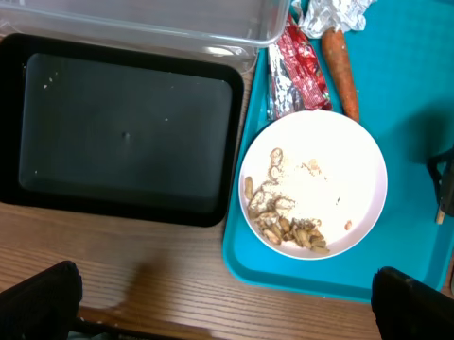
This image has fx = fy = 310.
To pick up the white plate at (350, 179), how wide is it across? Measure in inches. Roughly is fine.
7 in
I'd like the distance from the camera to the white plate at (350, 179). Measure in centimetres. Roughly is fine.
39 cm
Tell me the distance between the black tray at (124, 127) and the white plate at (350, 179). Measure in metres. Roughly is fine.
0.29 m
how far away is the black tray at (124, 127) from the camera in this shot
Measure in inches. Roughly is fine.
15 in
